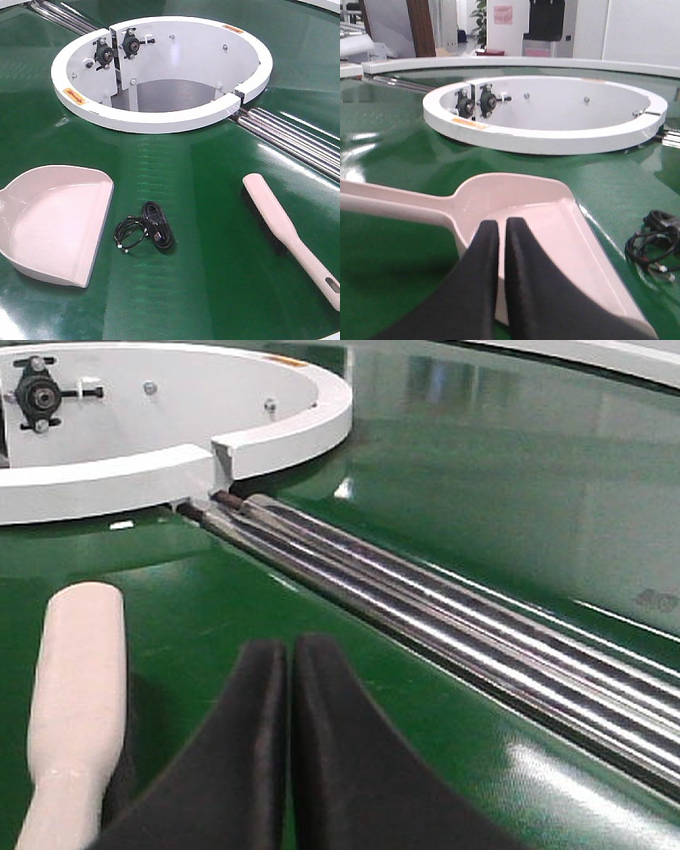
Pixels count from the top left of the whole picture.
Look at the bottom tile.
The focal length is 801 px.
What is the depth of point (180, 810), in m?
0.073
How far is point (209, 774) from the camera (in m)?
0.080
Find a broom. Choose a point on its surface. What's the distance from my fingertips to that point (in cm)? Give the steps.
Where the fingertips would meet: at (287, 693), depth ≈ 12.0 cm
Broom: at (75, 691), depth ≈ 32.6 cm
Forward = object depth − fingertip depth = 32.6 − 12.0 = 20.6 cm
Right of the fingertips ≈ -8.6 cm
Down from the fingertips ≈ 5.1 cm
Straight-line distance = √(forward² + right² + down²) = √(20.6² + (-8.6)² + 5.1²) = 22.9 cm
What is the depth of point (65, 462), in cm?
116.0
